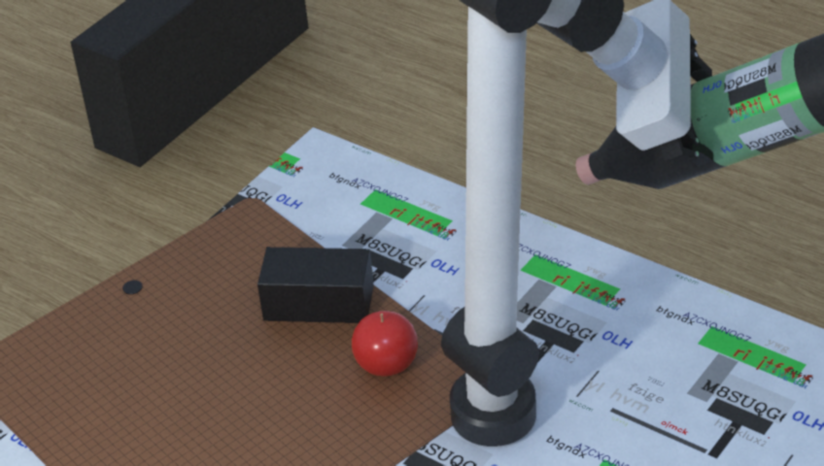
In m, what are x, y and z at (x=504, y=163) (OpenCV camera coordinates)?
(0.081, -0.061, 1.623)

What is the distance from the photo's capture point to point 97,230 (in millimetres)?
3400

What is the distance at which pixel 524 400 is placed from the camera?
1820 mm

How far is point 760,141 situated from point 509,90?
12.60 inches

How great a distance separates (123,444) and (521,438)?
1.304ft

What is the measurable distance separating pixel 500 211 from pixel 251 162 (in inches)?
75.08

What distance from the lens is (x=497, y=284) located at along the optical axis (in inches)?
67.25

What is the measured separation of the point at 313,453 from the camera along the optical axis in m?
1.833

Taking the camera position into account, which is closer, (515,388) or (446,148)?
(515,388)

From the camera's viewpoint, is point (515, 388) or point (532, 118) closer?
point (515, 388)

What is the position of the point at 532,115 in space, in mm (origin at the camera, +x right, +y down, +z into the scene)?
(232, -227, 3571)

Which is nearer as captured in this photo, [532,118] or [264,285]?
[264,285]

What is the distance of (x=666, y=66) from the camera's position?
1730 mm

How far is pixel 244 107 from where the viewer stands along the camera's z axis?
3652mm

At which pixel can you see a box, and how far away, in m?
[316,284], 1.937 m

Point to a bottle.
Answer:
(729, 118)

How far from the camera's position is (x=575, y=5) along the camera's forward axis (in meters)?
1.626

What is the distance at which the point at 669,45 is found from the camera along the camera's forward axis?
68.50 inches

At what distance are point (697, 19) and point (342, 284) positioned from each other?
2.008 metres
